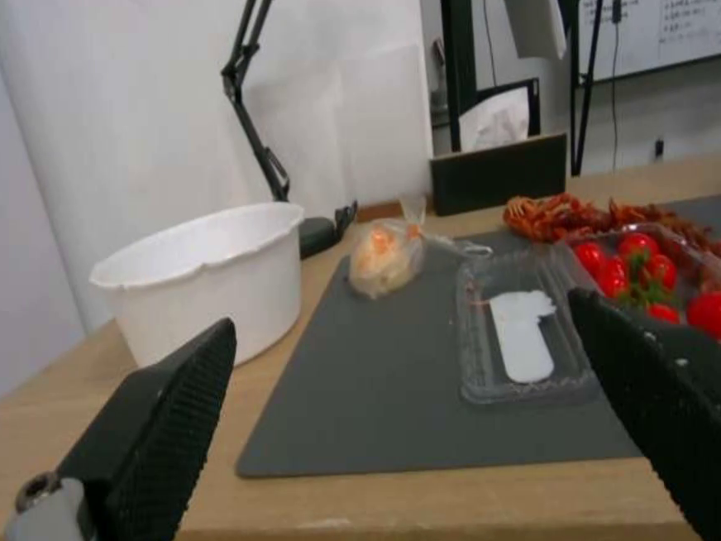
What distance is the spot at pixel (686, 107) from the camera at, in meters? 2.540 metres
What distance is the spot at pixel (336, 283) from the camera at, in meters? 0.547 metres
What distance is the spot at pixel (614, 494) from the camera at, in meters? 0.202 metres
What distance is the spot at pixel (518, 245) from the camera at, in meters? 0.522 metres
